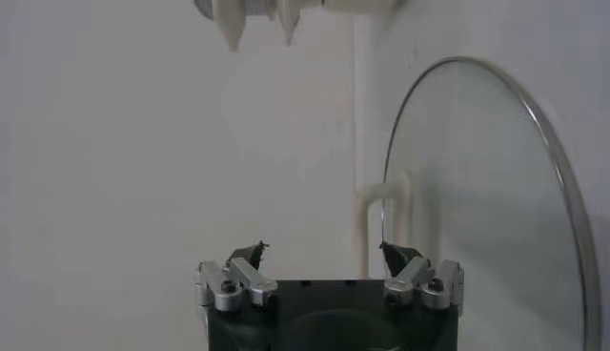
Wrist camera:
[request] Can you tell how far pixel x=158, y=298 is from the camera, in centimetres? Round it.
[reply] 65
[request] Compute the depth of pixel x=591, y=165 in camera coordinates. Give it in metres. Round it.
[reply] 0.14
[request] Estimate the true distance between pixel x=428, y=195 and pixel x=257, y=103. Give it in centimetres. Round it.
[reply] 42
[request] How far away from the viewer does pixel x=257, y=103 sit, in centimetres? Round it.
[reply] 63
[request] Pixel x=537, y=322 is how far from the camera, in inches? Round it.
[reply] 7
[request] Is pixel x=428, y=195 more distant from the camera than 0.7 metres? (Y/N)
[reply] N.
